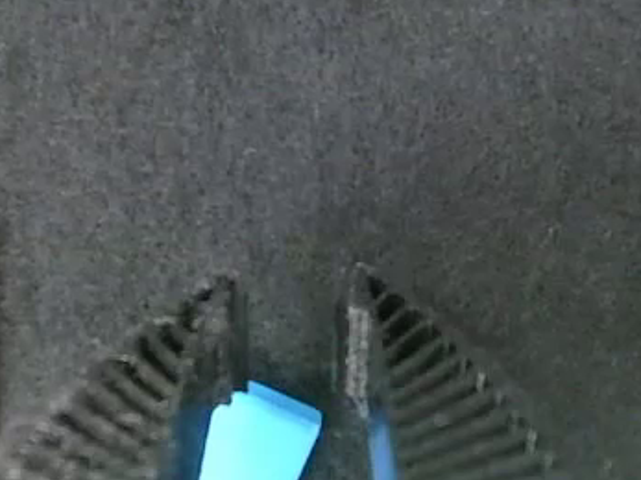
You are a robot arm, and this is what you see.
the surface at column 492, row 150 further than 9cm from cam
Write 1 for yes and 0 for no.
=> 1
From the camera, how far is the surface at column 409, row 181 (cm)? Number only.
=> 13.8
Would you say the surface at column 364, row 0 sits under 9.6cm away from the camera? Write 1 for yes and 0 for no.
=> 0
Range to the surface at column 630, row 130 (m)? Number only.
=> 0.136
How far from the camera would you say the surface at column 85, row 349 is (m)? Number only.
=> 0.143
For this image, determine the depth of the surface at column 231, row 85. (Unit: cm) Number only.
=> 13.7
